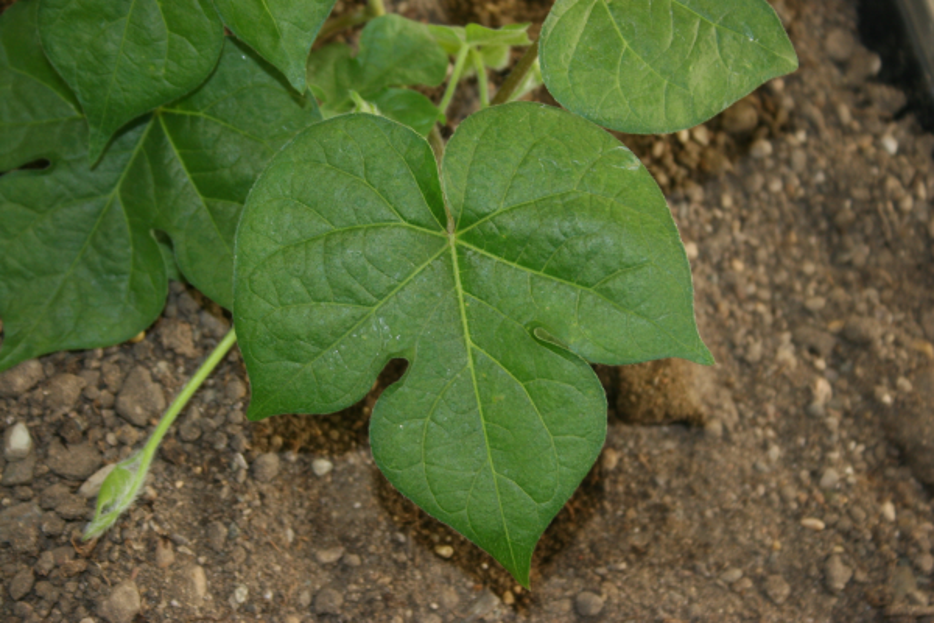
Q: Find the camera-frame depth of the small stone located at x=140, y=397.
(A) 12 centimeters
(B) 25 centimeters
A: B
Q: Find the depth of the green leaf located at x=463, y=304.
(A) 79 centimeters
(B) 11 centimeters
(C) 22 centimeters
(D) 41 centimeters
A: C
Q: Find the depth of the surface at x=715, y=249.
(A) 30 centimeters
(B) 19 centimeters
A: A
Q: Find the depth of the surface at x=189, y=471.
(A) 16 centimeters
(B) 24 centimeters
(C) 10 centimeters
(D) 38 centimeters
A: B
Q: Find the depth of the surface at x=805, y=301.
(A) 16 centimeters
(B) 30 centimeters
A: B
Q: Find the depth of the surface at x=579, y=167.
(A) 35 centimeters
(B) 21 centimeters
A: B
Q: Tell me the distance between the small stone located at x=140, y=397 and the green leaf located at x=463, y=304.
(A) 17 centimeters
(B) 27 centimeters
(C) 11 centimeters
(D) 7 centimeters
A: D
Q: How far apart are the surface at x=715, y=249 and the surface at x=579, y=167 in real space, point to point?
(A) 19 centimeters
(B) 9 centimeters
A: B
